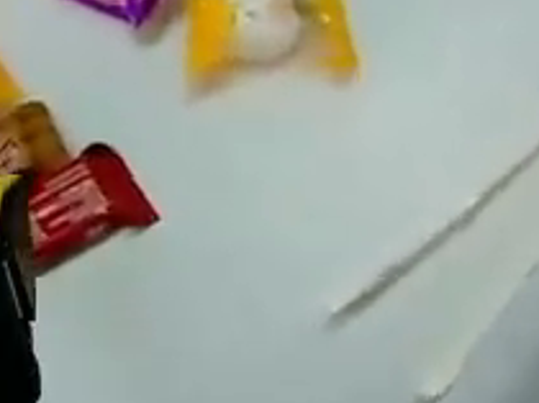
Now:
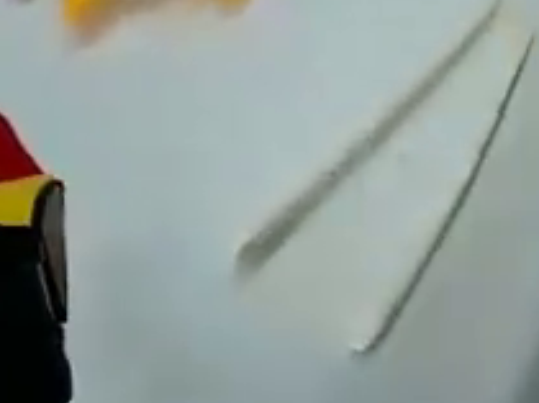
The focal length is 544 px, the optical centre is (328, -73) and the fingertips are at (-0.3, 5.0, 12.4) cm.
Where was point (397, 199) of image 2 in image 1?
[477, 272]
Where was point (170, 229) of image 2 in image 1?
[275, 280]
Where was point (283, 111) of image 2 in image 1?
[385, 184]
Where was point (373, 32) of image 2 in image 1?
[469, 119]
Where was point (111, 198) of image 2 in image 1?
[221, 246]
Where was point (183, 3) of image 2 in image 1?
[297, 69]
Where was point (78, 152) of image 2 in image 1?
[191, 199]
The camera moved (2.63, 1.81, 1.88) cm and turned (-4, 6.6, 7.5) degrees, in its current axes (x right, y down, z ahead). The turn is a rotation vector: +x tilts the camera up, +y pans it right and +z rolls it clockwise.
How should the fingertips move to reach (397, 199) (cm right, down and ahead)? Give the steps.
In image 1: (477, 272)
Lens distortion: too large to triangulate
Depth ≈ 15.1 cm
Right of the camera ≈ 2.1 cm
Down from the camera ≈ 8.4 cm
Offset = (right, down, depth) - fingertips = (2.1, 8.4, 15.1) - (-0.3, 5.0, 12.4) = (2.4, 3.4, 2.7) cm
Between the fingers? no
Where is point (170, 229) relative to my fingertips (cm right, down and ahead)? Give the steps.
In image 1: (275, 280)
Lens distortion: too large to triangulate
Depth ≈ 13.8 cm
Right of the camera ≈ -4.7 cm
Down from the camera ≈ 8.9 cm
Offset = (right, down, depth) - fingertips = (-4.7, 8.9, 13.8) - (-0.3, 5.0, 12.4) = (-4.4, 3.9, 1.4) cm
Between the fingers? no
